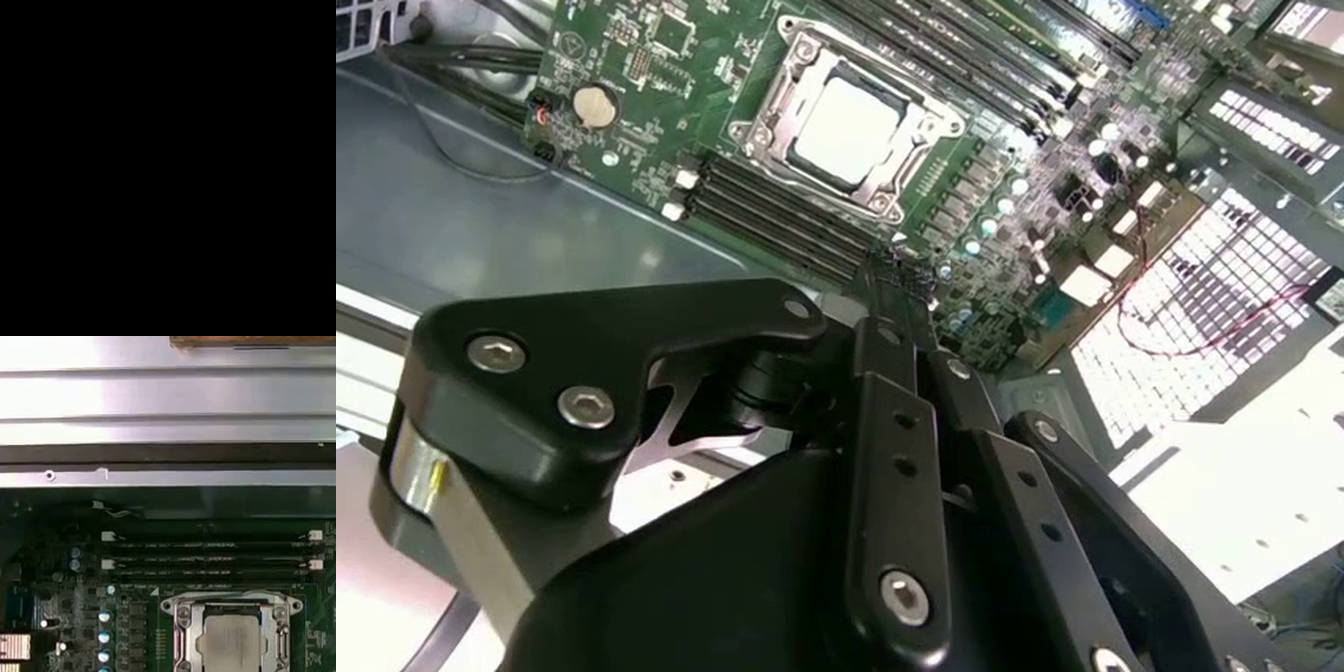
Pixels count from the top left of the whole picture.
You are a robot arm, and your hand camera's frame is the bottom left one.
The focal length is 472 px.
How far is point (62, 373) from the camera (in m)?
0.382
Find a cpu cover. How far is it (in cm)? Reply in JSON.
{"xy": [233, 601], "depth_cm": 33.8}
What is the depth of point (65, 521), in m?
0.344
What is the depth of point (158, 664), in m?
0.341
